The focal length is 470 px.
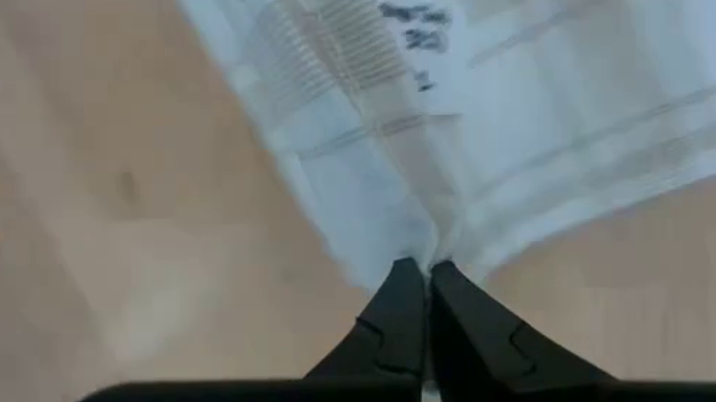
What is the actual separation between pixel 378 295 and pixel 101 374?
30.8cm

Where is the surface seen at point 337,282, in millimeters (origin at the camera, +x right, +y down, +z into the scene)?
(-10, 41, 234)

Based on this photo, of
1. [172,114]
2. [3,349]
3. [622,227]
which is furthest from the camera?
[3,349]

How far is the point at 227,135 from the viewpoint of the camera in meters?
0.22

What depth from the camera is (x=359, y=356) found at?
64 mm

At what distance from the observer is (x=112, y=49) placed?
0.22 m

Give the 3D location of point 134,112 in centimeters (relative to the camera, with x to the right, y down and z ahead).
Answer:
(-10.7, -4.2, 22.9)

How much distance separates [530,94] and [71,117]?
22.1 centimetres

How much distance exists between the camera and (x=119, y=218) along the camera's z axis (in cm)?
25.8

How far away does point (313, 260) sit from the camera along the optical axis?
0.763 feet

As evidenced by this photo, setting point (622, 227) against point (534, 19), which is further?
point (622, 227)

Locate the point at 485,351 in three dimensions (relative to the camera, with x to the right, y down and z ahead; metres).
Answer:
(0.018, 0.021, 0.065)

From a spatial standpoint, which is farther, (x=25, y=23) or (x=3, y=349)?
(x=3, y=349)

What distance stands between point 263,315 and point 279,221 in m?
0.06

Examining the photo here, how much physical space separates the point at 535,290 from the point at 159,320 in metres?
0.21

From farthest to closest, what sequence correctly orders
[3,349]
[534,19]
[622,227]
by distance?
[3,349] → [622,227] → [534,19]

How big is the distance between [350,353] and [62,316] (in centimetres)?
31.2

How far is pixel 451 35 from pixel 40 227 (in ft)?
0.84

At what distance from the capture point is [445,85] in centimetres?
16.9

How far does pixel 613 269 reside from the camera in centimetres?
19.1

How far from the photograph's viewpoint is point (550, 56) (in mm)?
163

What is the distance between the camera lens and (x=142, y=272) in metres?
0.27

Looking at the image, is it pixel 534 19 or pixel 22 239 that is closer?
pixel 534 19
